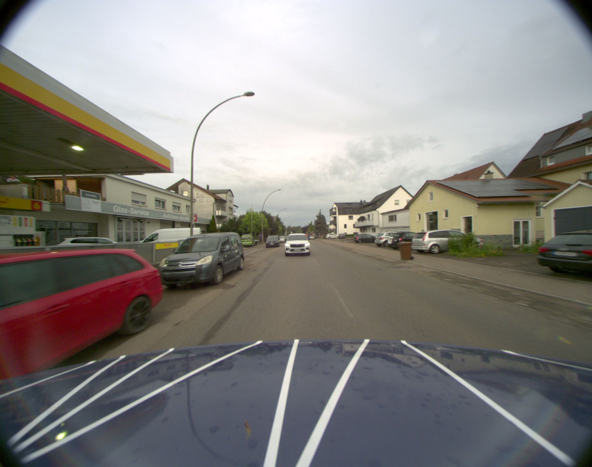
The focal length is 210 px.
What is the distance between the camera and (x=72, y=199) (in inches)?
553

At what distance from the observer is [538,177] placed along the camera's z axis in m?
20.4

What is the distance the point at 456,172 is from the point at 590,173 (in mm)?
21889

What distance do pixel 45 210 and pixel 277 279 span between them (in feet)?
34.2

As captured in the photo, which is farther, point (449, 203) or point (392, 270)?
point (449, 203)

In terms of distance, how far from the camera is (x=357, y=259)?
42.1ft

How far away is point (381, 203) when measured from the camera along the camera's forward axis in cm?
4829

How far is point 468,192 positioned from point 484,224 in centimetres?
281

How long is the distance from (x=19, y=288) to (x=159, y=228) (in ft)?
84.7

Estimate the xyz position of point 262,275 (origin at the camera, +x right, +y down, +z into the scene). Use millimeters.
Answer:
(-1475, 1683, 8751)

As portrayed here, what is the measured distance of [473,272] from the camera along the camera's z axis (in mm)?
8183

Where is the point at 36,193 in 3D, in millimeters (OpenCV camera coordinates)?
(-16494, -2694, 13138)

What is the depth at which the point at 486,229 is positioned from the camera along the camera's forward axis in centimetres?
1552

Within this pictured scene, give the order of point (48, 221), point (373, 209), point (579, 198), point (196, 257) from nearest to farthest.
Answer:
point (196, 257)
point (579, 198)
point (48, 221)
point (373, 209)

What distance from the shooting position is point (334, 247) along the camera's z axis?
2236 centimetres

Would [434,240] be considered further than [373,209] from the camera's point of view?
No

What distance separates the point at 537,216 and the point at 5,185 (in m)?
37.4

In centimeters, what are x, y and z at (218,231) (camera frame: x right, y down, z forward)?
(-1435, -78, 3788)

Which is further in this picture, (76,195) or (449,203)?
(449,203)

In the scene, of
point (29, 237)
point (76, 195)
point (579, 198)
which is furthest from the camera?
point (76, 195)

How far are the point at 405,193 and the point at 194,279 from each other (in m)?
52.3

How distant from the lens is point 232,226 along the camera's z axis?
42975 mm

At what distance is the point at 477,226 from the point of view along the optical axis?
15.6m
